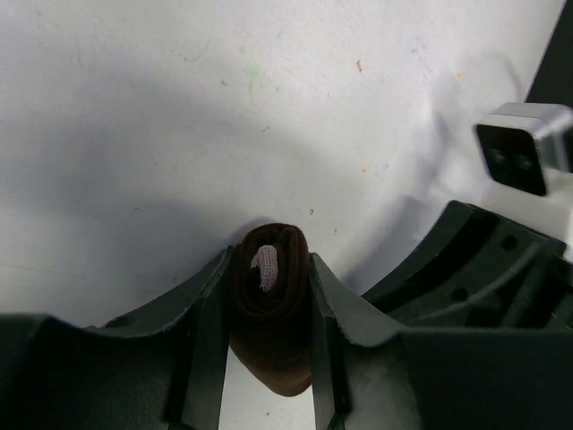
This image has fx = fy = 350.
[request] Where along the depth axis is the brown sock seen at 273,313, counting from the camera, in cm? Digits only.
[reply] 12.9
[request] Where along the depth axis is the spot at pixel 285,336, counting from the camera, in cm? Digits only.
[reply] 13.2
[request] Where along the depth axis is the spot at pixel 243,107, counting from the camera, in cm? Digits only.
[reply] 13.7
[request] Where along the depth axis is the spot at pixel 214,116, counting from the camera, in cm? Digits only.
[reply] 13.0
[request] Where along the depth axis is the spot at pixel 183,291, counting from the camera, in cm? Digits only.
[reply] 9.7
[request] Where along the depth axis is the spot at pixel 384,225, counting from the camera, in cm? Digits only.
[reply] 23.0
